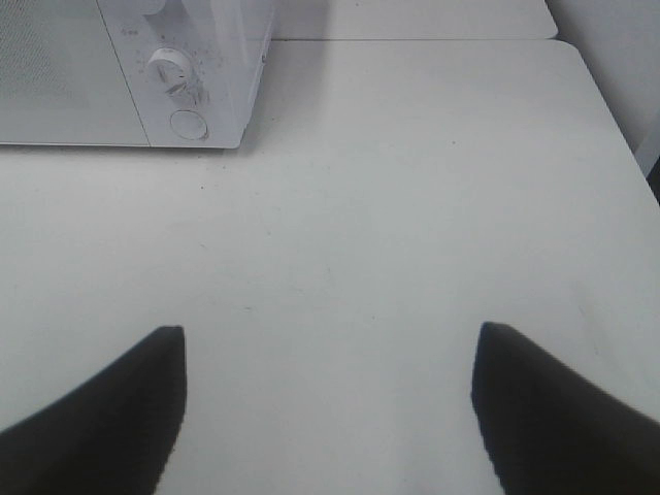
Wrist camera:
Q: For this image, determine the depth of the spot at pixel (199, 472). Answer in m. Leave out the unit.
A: 0.329
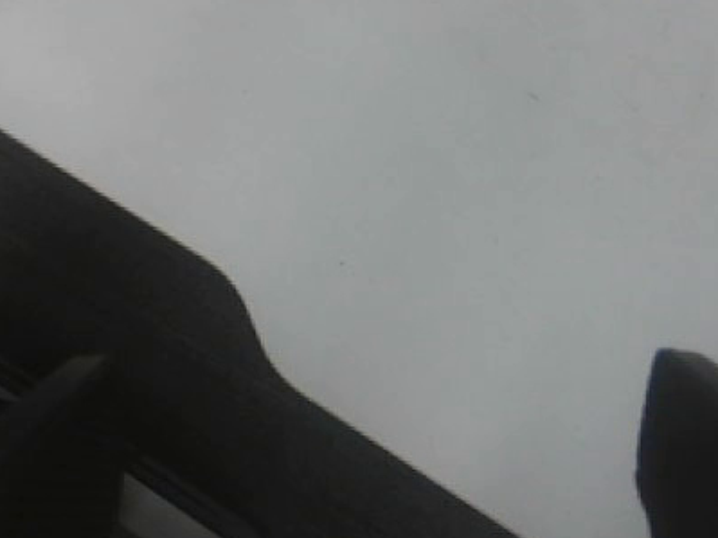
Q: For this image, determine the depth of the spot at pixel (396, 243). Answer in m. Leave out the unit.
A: 0.378
